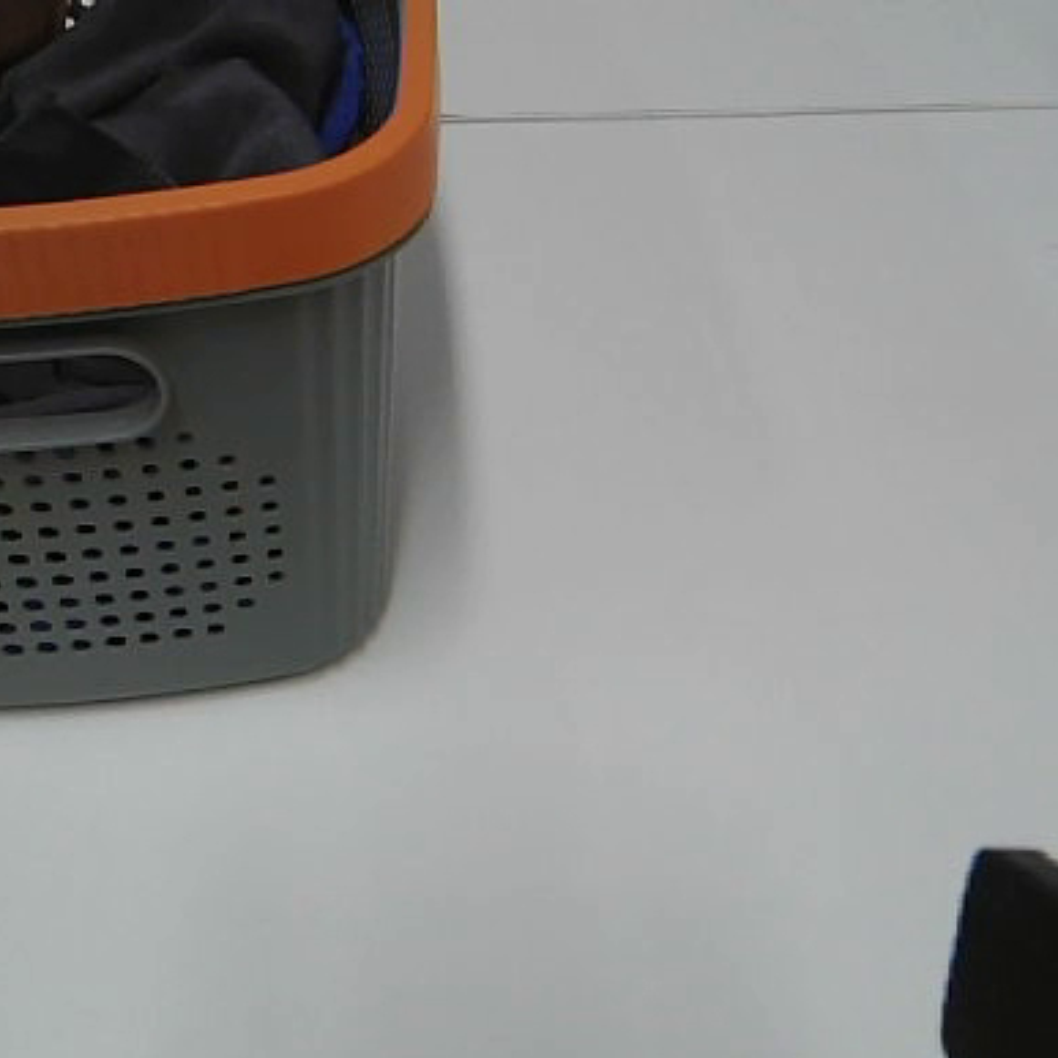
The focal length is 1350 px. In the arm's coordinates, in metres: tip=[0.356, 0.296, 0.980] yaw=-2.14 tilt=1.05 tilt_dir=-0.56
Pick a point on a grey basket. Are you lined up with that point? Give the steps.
Grey basket: at (190, 539)
Where the gripper would land if lowered vertically: below the picture
Offset right in the picture ≈ -0.064 m
Offset up in the picture ≈ 0.206 m
Picture right, in the arm's axes = (cos(yaw), sin(yaw)) = (cos(-2.14), sin(-2.14)) = (-0.539, -0.842)
Picture up, in the arm's axes = (-sin(yaw), cos(yaw)) = (0.842, -0.539)
Move = offset right × picture right + offset up × picture up = -0.064 × (-0.539, -0.842) + 0.206 × (0.842, -0.539) = (0.208, -0.057) m
Target = tip + move = (0.356, 0.296) + (0.208, -0.057) = (0.564, 0.239) m
Distance to move = √(0.208² + (-0.057)²) = 0.216 m
Lined up (within 0.02 m)? 0.216 ≥ 0.02, so no
